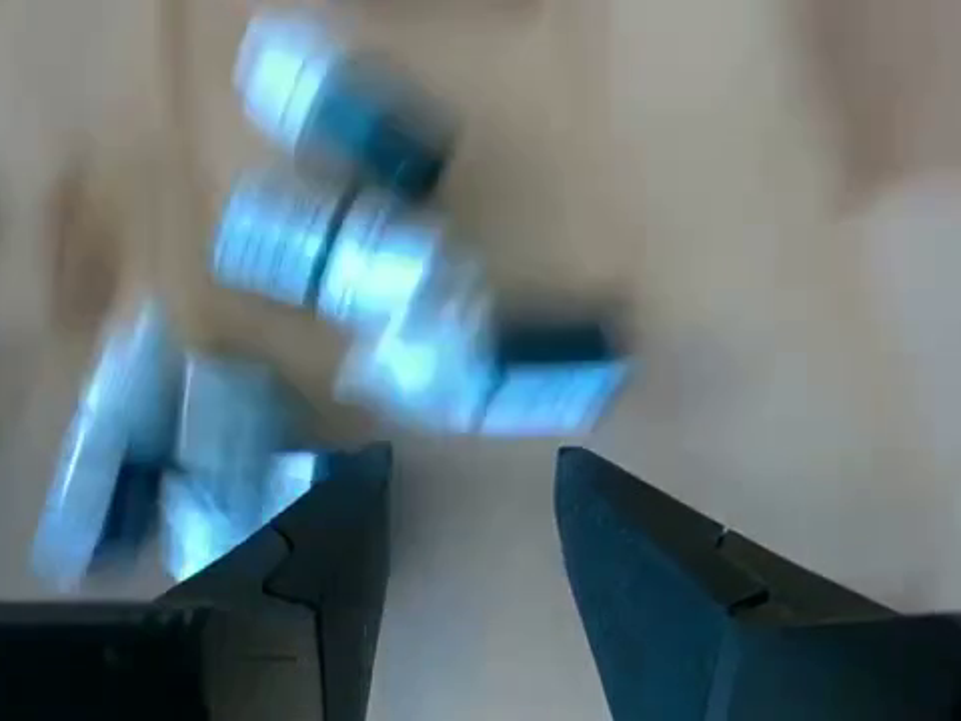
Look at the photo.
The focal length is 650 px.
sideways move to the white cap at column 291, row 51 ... 38 mm left
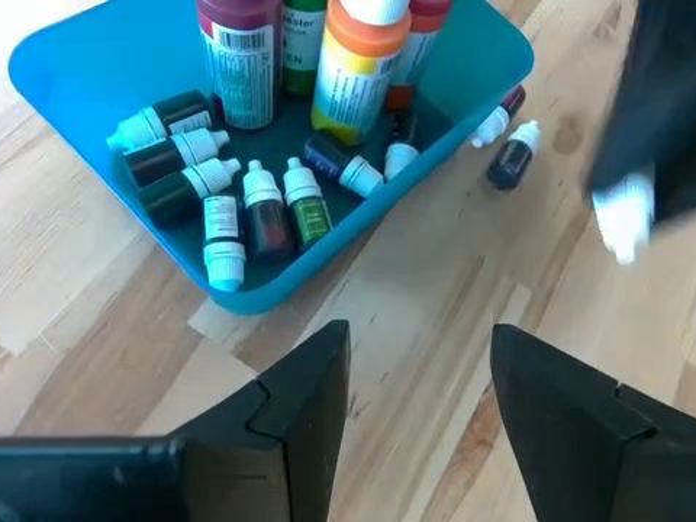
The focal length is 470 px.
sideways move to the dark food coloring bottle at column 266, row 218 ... 65 mm left
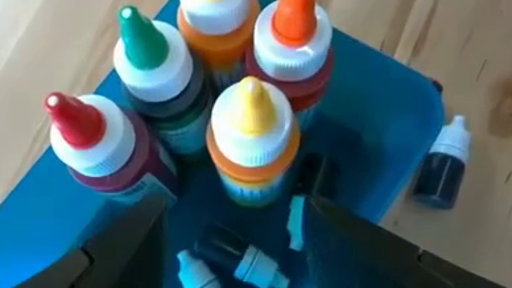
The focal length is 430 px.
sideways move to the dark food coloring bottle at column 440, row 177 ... 104 mm right
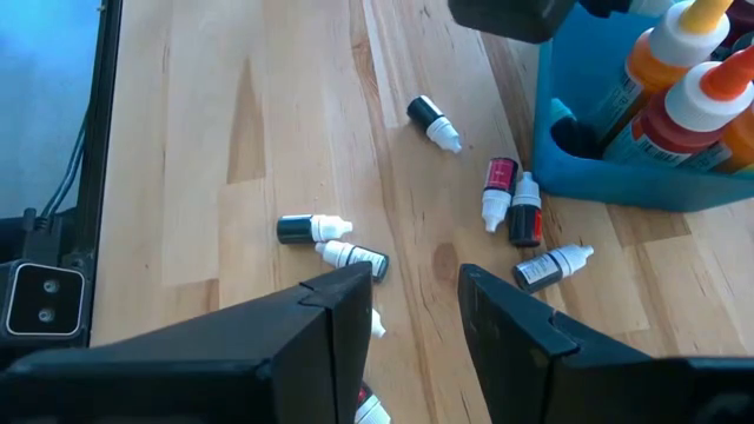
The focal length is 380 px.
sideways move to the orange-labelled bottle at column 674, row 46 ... 125 mm right
